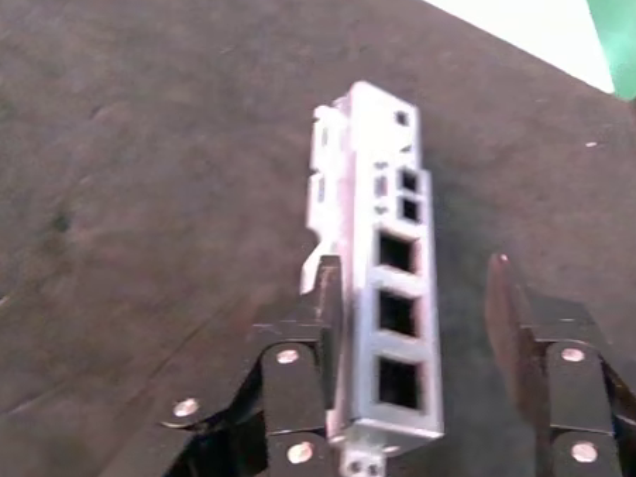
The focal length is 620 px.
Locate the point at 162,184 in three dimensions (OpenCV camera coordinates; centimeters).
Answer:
(-4.4, -1.5, 18.4)

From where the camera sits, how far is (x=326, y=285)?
14.4cm

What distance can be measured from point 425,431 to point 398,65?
161mm

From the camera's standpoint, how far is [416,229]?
176 millimetres

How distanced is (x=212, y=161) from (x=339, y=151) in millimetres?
39

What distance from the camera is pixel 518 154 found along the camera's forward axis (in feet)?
0.877

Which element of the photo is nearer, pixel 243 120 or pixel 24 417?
pixel 24 417

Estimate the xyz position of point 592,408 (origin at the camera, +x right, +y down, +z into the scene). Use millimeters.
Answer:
(45, 28, 94)

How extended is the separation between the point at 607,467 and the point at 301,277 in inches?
4.73

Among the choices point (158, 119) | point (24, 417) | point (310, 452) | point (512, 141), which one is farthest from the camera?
point (512, 141)

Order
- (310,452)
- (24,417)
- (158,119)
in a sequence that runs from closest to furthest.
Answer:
(310,452), (24,417), (158,119)

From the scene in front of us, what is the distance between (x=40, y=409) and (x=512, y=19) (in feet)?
1.611

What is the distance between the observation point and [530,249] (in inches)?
9.61

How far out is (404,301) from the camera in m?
0.165

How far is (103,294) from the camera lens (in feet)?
0.535

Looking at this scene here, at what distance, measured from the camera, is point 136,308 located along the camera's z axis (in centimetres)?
16.5

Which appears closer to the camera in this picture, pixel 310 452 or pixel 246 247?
pixel 310 452

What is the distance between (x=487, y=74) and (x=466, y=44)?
0.68 inches

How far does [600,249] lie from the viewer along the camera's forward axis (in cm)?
26.6

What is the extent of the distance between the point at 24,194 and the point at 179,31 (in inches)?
3.10

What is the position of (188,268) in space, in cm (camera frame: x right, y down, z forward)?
(-3.6, 0.9, 17.6)

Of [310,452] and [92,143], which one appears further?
[92,143]

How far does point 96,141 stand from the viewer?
0.181 metres
